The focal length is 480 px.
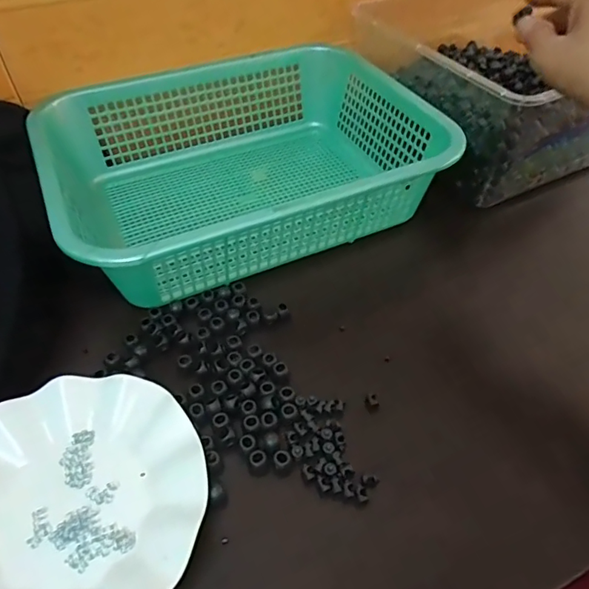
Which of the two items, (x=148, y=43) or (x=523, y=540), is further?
(x=148, y=43)

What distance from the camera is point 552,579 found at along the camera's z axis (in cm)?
31.2

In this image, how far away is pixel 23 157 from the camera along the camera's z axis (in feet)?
1.480

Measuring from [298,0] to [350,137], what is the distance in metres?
0.171

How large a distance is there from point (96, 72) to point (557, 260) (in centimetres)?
55.5

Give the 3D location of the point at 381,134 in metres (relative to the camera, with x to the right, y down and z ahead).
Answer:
(0.103, -0.189, 0.571)

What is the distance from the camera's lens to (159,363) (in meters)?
0.408

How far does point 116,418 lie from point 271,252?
0.198m

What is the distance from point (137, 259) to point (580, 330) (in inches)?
16.94

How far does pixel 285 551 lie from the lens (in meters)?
0.324

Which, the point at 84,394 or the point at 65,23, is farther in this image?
the point at 65,23

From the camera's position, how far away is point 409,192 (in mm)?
491

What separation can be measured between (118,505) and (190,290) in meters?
0.189

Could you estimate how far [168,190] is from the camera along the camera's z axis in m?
0.571

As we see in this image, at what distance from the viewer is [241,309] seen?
0.447 meters

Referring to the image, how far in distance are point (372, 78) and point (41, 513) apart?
53.9 cm

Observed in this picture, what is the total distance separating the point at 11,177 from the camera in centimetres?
42.9

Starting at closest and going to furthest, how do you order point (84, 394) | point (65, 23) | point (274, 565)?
point (274, 565)
point (84, 394)
point (65, 23)

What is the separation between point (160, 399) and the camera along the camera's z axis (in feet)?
1.206

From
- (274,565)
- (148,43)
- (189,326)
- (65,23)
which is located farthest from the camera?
(148,43)

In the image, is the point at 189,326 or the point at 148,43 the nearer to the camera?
the point at 189,326

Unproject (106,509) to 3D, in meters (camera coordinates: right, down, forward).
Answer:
(-0.130, 0.148, 0.332)

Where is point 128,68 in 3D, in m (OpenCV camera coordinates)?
(-0.189, -0.256, 0.546)
